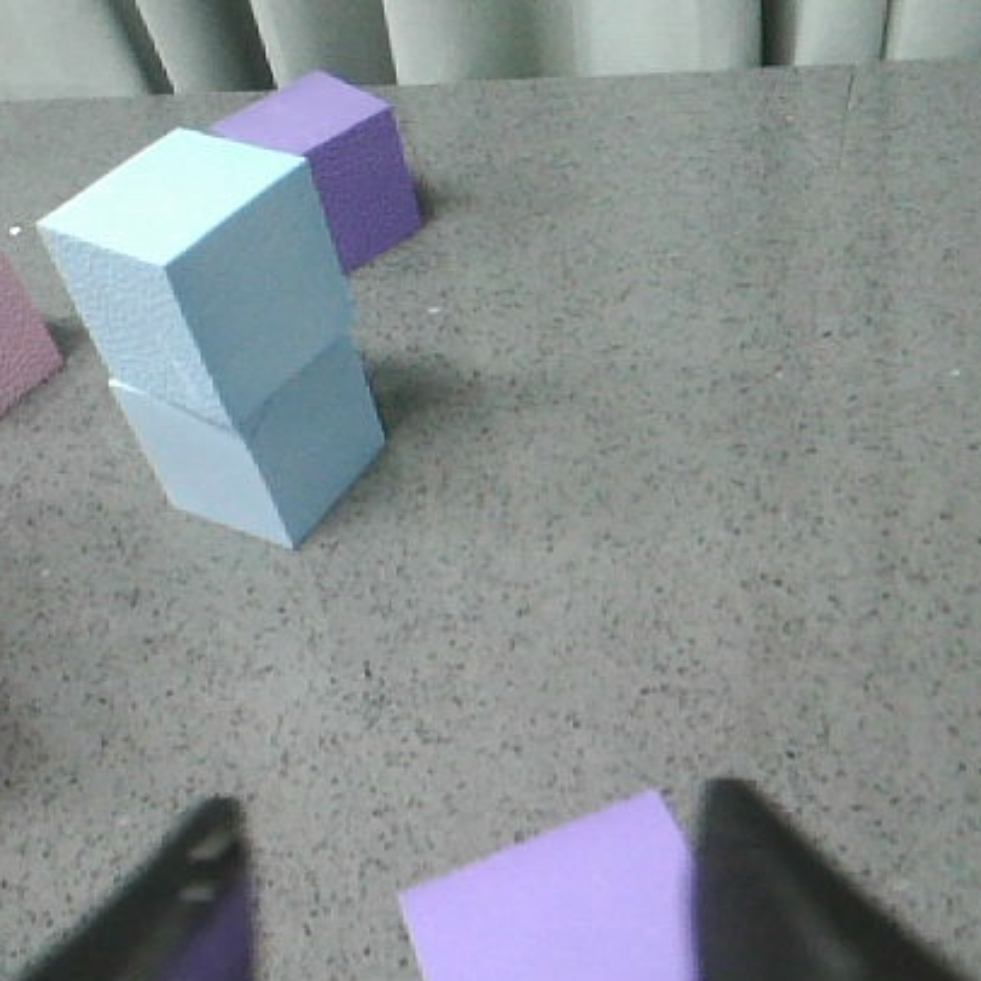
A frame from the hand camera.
Input: How wide does the hand have to open to take the blue block located at (194,254) (mm)? Answer in JSON.
Output: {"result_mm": 83}
Input: Compute the depth of the blue block located at (194,254) in camera coordinates. (in mm) Answer in JSON.
Output: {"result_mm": 336}
